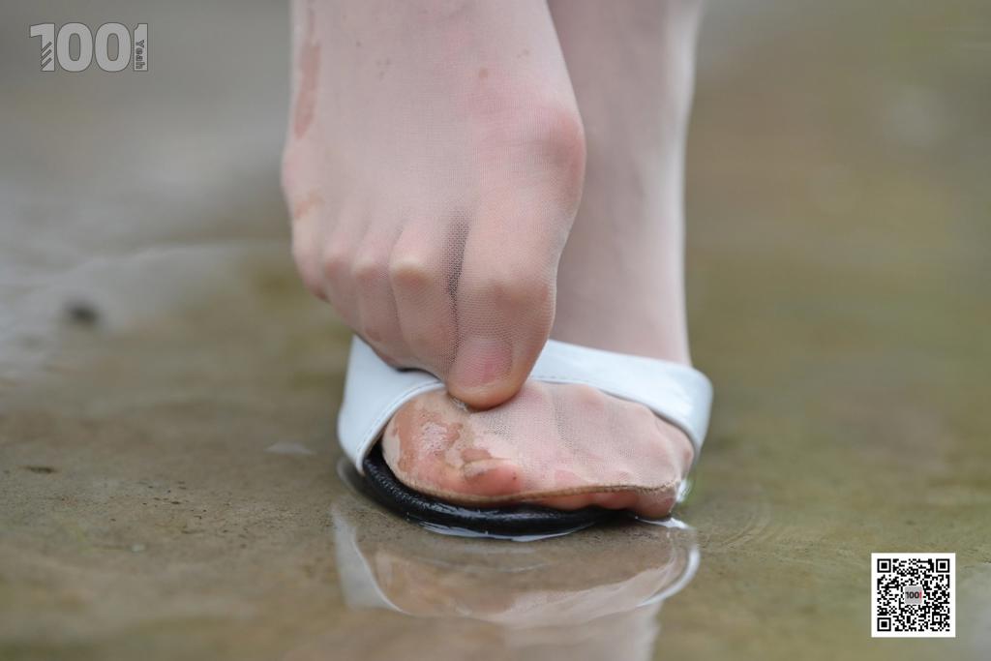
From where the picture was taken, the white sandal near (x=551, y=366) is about 16.8in away.
